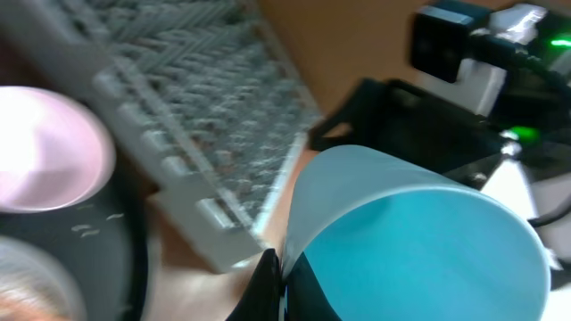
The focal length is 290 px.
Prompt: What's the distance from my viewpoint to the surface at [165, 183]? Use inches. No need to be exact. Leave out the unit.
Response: 15

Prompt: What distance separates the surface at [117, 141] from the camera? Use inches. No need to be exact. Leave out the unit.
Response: 15

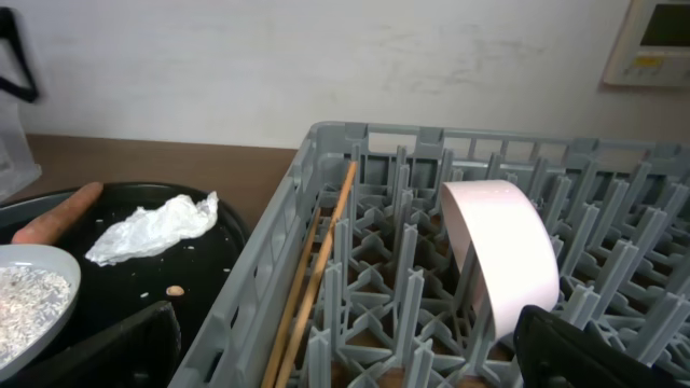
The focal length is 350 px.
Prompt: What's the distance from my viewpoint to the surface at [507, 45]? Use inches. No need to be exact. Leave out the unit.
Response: 21

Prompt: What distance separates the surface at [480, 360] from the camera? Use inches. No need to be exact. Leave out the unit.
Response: 10

